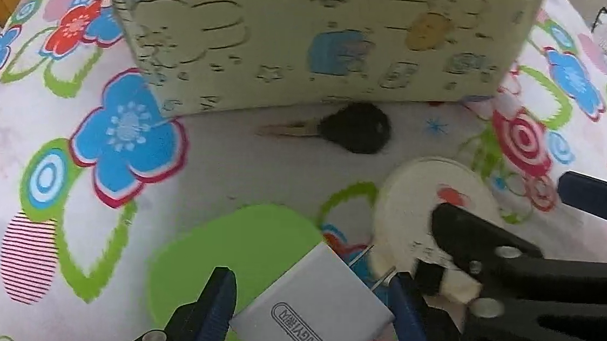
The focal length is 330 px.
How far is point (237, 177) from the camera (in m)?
0.169
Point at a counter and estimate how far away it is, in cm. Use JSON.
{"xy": [53, 288], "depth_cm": 13.8}
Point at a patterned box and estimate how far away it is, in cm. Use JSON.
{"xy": [323, 29], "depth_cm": 12.7}
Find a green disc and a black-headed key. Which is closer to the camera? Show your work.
Green disc: at (199, 261), depth: about 14.6 cm
Black-headed key: at (350, 129), depth: about 17.9 cm
Depths: 14.6 < 17.9
Closer: green disc
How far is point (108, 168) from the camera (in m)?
0.166
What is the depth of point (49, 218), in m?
0.153
